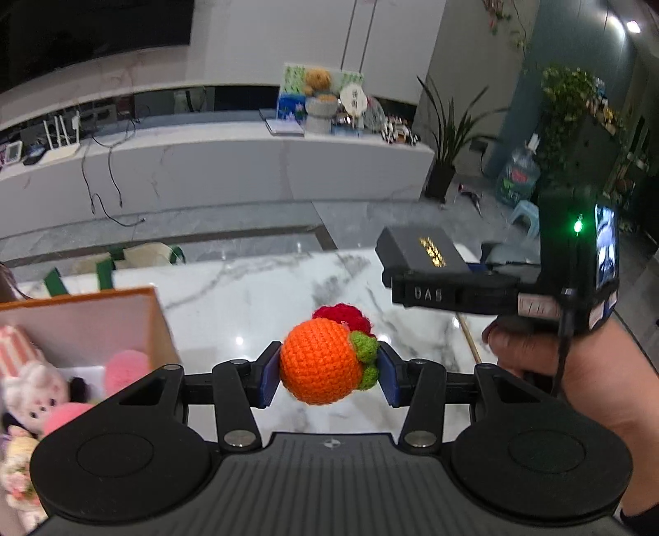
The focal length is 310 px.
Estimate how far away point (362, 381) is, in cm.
13.0
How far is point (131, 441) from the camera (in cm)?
5.0
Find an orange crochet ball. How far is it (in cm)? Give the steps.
Position in the image: (319, 365)
Opposite edges: (280, 375), (354, 349)
Apparent size = sqrt((354 - 280)^2 + (375 - 349)^2) = 78 px
Physical size: about 3.3 cm
Depth = focal length * physical size / apparent size = 310 * 3.3 / 78 = 13.1 cm
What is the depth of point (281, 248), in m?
1.134
